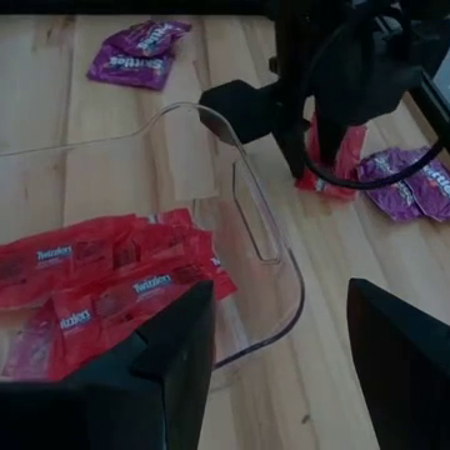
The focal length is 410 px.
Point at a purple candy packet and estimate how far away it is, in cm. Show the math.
Position in the image: (118, 68)
Opposite edges: (94, 61), (169, 73)
Apparent size = √((169 − 94)² + (73 − 61)²) = 76 px
Actual size ≈ 8.4 cm
Distance from the camera = focal length × actual size / apparent size = 410 × 8.4 / 76 = 45.3 cm
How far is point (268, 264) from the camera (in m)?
0.329
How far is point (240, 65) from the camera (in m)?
0.479
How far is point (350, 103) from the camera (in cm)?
28.0
